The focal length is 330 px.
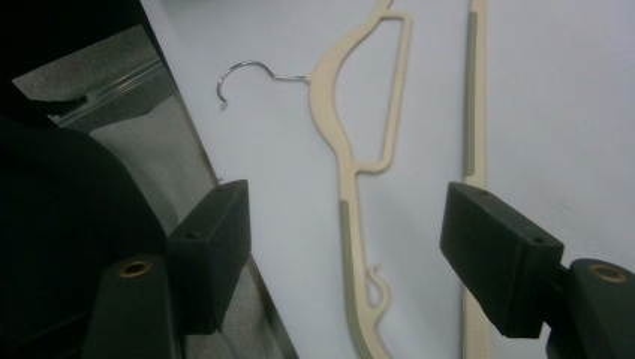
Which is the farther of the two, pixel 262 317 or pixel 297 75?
pixel 297 75

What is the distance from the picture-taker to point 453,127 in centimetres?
22.3

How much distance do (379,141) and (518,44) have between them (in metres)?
0.134

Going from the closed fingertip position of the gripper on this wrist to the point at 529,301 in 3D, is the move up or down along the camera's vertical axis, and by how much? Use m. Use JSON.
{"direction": "down", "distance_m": 0.020}

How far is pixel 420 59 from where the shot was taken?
25.4cm

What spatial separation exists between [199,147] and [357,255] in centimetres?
17.8

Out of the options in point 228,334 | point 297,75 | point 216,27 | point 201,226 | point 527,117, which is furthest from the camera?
point 216,27

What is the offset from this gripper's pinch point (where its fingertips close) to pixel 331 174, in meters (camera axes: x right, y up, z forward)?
(0.001, 0.010, 0.111)

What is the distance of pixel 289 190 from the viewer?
0.223 m

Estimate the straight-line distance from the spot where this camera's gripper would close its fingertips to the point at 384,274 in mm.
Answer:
95

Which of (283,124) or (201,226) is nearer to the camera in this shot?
(201,226)

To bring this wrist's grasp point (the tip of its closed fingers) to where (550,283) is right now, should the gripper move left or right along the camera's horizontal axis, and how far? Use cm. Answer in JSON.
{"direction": "right", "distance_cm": 4.0}

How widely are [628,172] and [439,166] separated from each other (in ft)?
0.346

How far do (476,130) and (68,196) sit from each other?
31.5 centimetres

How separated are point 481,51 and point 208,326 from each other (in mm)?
264

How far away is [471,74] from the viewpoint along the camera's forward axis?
0.238 m

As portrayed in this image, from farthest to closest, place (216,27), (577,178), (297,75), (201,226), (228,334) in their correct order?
(216,27) → (297,75) → (228,334) → (577,178) → (201,226)

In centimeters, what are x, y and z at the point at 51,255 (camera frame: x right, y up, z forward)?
(-19.1, -5.4, 23.2)

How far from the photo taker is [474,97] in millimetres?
228

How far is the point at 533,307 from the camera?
7.0cm

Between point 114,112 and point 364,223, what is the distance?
1.322 meters

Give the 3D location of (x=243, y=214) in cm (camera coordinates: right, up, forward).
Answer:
(-2.1, -1.0, 9.4)

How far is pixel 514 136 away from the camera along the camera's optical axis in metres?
0.212

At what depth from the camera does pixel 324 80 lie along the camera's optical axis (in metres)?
0.260

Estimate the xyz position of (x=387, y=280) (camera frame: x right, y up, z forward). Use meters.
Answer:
(0.040, -0.058, 0.187)

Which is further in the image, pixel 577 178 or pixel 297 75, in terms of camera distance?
pixel 297 75

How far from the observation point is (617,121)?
20.5 centimetres
